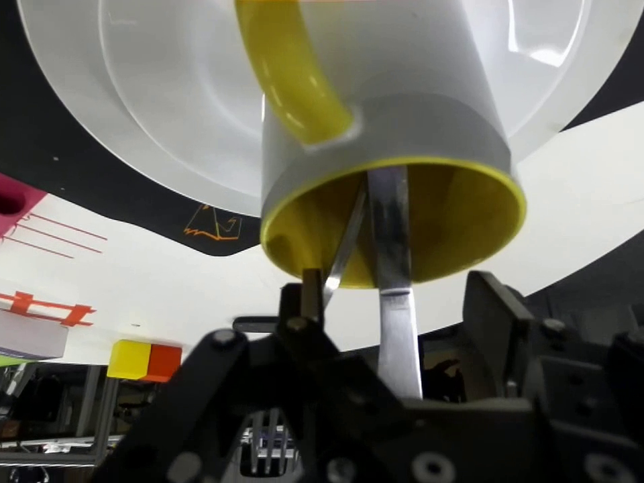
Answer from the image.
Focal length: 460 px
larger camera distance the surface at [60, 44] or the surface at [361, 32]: The surface at [60, 44]
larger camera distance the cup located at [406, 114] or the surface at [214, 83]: The surface at [214, 83]
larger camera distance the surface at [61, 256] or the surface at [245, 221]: The surface at [61, 256]
